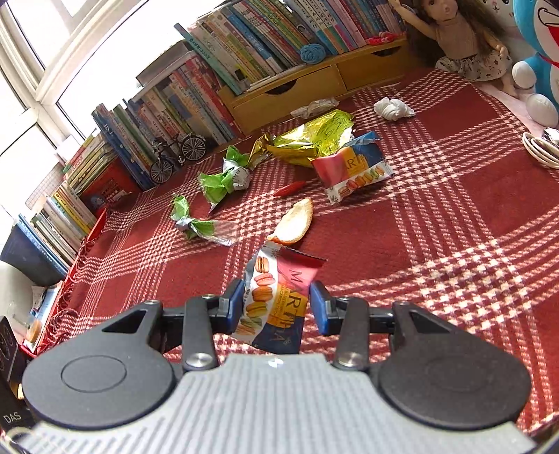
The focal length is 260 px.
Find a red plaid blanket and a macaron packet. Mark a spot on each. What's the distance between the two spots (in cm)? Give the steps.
Red plaid blanket: at (458, 237), depth ≈ 18.8 cm
Macaron packet: at (280, 273), depth ≈ 14.1 cm
Offset in the image plane ≈ 15.8 cm
Depth offset = 18.8 - 14.1 = 4.7 cm
Straight-line distance = √(offset in the image plane² + depth offset²) = √(15.8² + 4.7²) = 16.5 cm
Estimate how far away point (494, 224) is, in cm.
17.3
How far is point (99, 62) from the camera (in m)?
0.604
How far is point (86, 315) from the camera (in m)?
0.395
